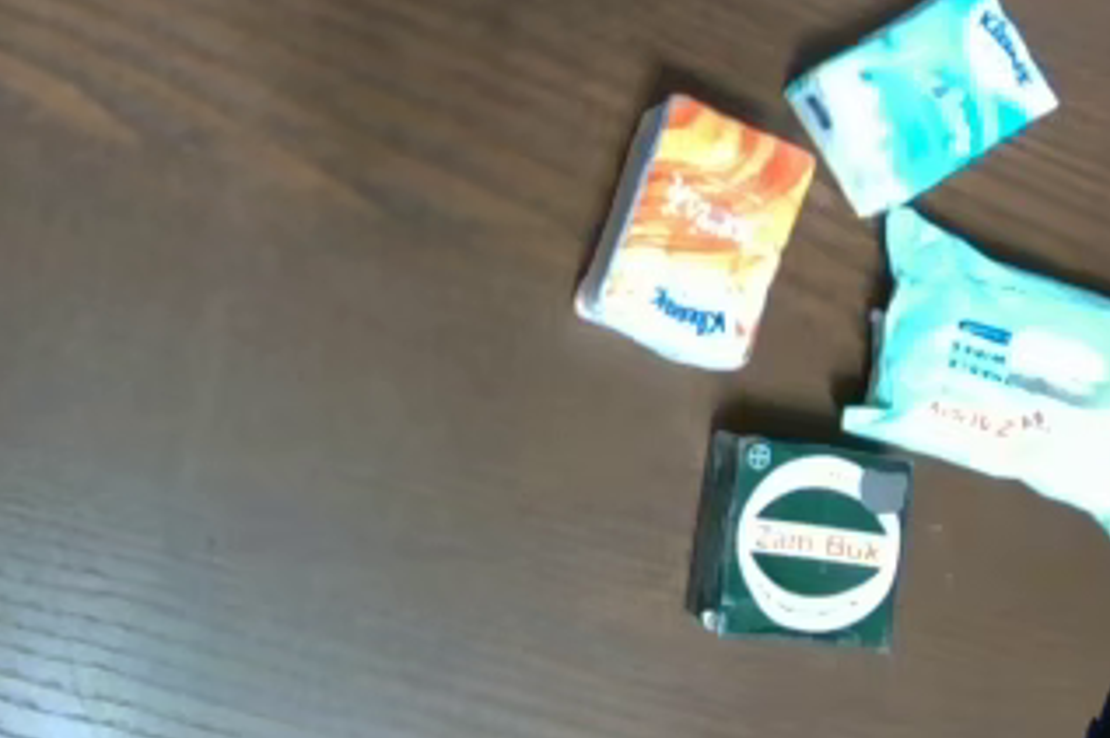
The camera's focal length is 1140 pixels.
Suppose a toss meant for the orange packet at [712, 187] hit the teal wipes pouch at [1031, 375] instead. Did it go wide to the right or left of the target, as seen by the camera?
Right
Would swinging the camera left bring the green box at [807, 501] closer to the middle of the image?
No
